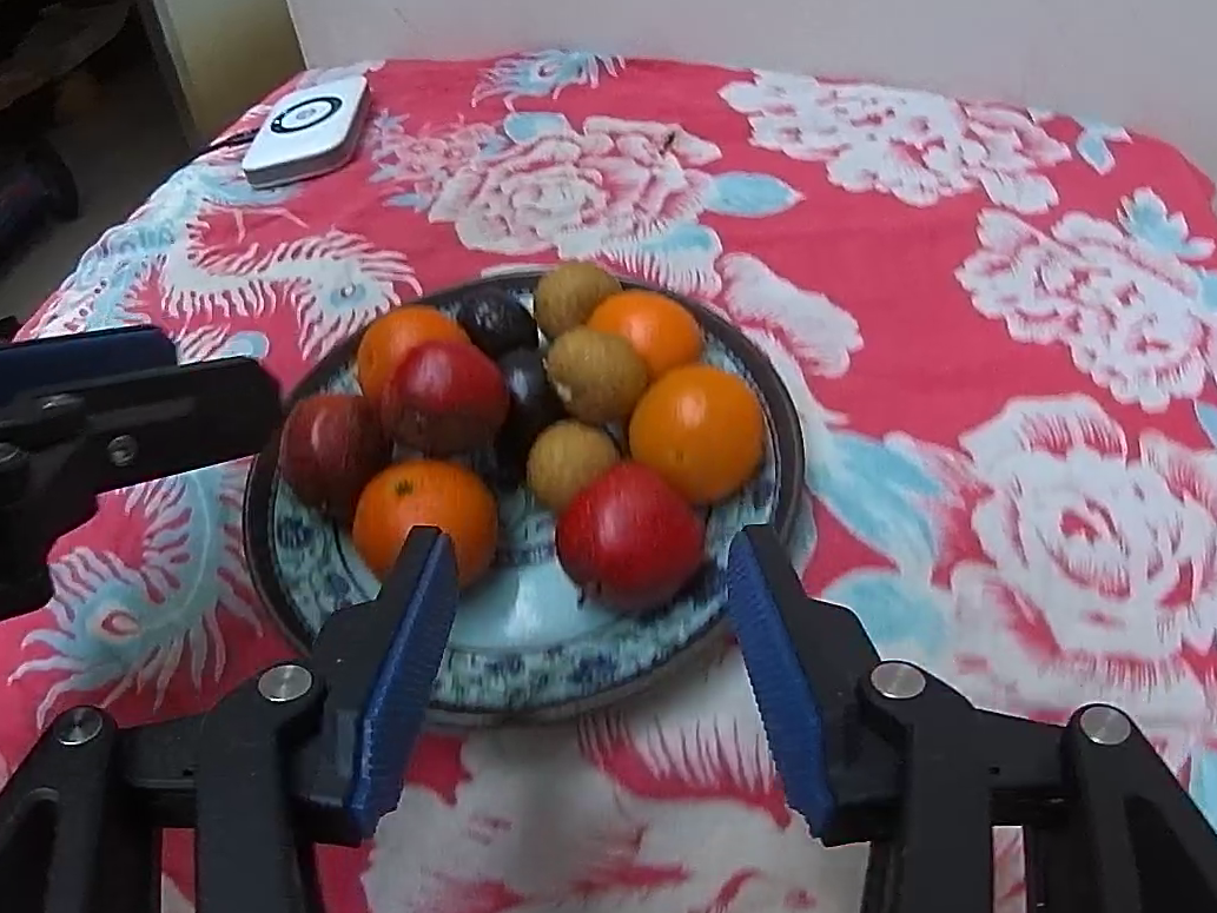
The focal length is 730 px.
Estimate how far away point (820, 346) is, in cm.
22.0
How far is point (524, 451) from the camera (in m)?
0.186
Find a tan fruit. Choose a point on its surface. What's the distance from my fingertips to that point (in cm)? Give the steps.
Where the fingertips would meet: pixel (603, 557), depth: about 12.9 cm
Tan fruit: pixel (571, 450), depth: about 17.0 cm
Forward = object depth - fingertip depth = 17.0 - 12.9 = 4.1 cm
Right of the fingertips: about -0.7 cm
Down from the fingertips: about -1.5 cm
Total distance = sqrt(forward^2 + right^2 + down^2) = sqrt(4.1^2 + (-0.7)^2 + (-1.5)^2) = 4.4 cm
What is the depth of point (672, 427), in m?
0.163
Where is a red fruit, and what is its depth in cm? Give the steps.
Position in the image: (630, 541)
Opposite edges: (584, 487), (672, 597)
Span in the image = sqrt((672 - 584)^2 + (597 - 487)^2) = 141 px
True span: about 3.0 cm
Distance = focal length * true span / span in the image = 730 * 3.0 / 141 = 15.5 cm
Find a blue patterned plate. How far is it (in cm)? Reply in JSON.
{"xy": [526, 653], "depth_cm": 15.3}
